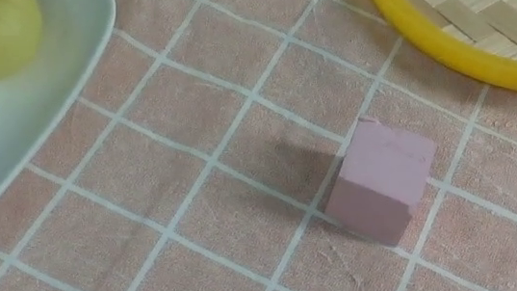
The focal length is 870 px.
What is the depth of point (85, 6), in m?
0.406
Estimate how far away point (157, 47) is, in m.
0.423
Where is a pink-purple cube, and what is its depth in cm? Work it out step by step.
Pixel: (389, 156)
Endpoints: (361, 234), (400, 129)
Size in the image = √((400 − 361)² + (234 − 129)²) = 112 px
Physical size ≈ 4.8 cm
Distance = focal length × physical size / size in the image = 870 × 4.8 / 112 = 37.3 cm
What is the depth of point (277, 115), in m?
0.409
